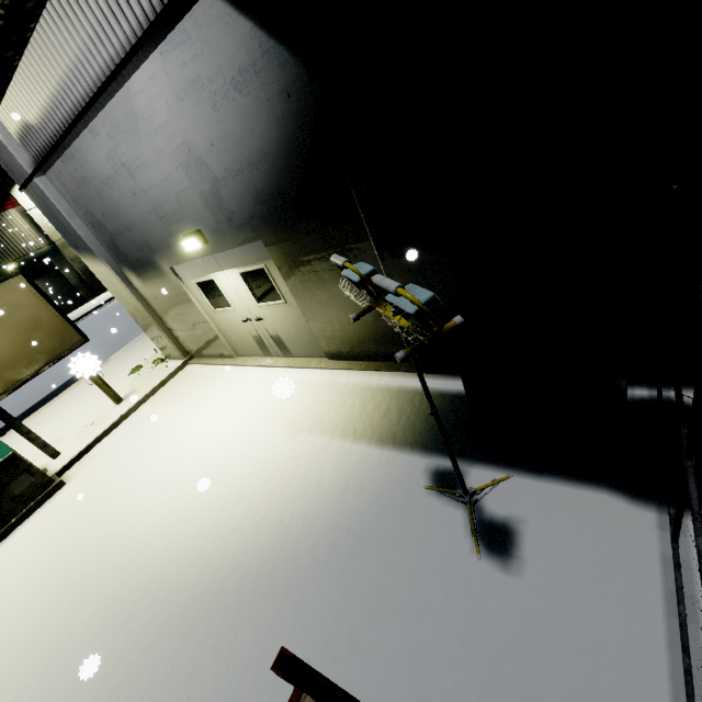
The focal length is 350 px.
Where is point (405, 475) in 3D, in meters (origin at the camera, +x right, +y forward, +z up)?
(0.63, 4.09, -1.45)

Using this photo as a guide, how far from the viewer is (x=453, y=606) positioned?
2.91m

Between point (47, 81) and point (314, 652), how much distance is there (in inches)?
333

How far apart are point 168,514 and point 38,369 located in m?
9.32

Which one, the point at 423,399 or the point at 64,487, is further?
the point at 64,487

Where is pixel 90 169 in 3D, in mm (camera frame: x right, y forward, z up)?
(-4755, 6406, 3313)

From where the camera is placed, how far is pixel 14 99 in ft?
20.1

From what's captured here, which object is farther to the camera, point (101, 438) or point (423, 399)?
point (101, 438)

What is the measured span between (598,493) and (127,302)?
10.1 meters

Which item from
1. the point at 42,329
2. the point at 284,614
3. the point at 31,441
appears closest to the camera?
the point at 284,614

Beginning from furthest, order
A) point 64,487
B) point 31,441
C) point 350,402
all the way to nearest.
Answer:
1. point 31,441
2. point 64,487
3. point 350,402

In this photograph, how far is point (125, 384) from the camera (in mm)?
9906

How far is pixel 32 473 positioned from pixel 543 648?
8.63 m

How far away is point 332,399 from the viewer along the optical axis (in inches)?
228

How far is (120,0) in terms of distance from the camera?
4.05 m

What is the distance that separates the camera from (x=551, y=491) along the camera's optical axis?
10.9ft

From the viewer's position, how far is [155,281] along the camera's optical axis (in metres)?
7.97

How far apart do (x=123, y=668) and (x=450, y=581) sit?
137 inches

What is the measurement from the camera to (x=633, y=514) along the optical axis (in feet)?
9.59

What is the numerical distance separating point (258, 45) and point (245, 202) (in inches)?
74.4

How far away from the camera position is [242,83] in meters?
4.01

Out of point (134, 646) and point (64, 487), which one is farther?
point (64, 487)

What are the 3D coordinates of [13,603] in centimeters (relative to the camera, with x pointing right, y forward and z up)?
(-479, 499, -359)
